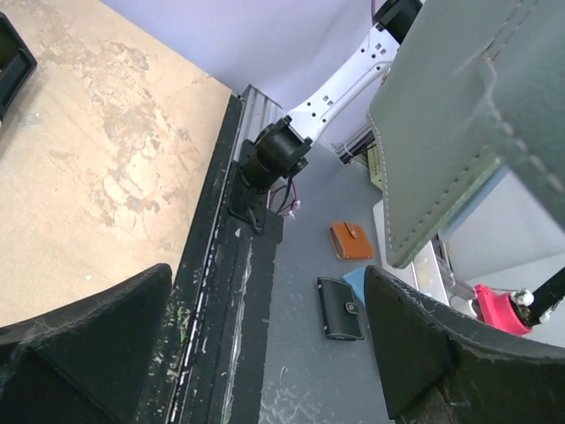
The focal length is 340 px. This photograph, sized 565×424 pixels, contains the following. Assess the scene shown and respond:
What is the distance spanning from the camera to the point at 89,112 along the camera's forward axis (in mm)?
506

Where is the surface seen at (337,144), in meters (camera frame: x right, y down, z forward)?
(0.136, -0.189, 0.921)

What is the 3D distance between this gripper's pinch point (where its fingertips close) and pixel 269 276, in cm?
41.3

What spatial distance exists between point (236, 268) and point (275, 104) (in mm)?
488

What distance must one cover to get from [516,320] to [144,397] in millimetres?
893

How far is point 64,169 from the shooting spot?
0.439 m

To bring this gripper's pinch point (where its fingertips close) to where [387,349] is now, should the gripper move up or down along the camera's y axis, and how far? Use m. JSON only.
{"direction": "down", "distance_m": 0.020}

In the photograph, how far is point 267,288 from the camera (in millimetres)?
538

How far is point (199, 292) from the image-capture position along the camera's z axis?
1.541ft

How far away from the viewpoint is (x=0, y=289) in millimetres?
337

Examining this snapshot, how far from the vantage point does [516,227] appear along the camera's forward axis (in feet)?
8.259

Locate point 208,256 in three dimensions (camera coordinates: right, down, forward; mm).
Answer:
(-116, 62, 509)

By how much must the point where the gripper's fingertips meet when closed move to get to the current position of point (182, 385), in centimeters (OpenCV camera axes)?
(-11.3, 17.3, 24.6)

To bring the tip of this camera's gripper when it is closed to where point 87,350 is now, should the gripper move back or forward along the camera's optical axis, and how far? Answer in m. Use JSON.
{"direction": "back", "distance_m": 0.064}

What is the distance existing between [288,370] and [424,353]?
0.444 m

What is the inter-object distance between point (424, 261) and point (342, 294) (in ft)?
0.934

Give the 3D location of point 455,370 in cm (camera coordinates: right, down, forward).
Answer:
(3.5, 3.3, 7.1)

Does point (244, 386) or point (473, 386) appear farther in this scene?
point (244, 386)

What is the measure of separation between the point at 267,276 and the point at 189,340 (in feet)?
0.544

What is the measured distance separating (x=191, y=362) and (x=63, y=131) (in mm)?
353

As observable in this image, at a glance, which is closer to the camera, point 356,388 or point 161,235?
point 161,235

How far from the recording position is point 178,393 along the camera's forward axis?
15.26 inches

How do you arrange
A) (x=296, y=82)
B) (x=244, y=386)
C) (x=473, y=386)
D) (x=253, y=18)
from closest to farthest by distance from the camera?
(x=473, y=386), (x=244, y=386), (x=253, y=18), (x=296, y=82)

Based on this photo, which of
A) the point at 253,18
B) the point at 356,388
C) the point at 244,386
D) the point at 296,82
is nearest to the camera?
the point at 244,386

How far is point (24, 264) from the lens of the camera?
35.9cm

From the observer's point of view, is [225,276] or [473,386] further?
[225,276]

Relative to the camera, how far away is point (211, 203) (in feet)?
1.862
